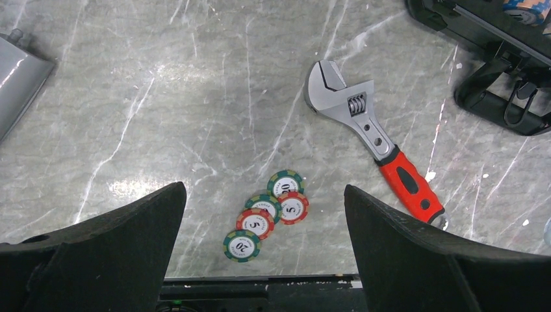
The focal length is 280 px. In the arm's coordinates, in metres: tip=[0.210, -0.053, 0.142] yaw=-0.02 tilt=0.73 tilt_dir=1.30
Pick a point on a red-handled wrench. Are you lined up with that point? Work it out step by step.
Red-handled wrench: at (343, 102)
Where the gripper would land if it went straight down: (239, 150)
Error right in the image ≈ 0.098 m
Error up in the image ≈ 0.048 m
Image right, in the arm's axes = (cos(yaw), sin(yaw)) = (cos(-0.02), sin(-0.02)) = (1.000, -0.020)
Image up, in the arm's axes = (-sin(yaw), cos(yaw)) = (0.020, 1.000)
Move = error right · image right + error up · image up = 0.098 · (1.000, -0.020) + 0.048 · (0.020, 1.000) = (0.099, 0.046) m
Goal = tip + move = (0.210, -0.053) + (0.099, 0.046) = (0.309, -0.007) m
Length of the move = √(0.099² + 0.046²) = 0.109 m
Lined up (within 0.02 m)? 0.109 ≥ 0.02, so no
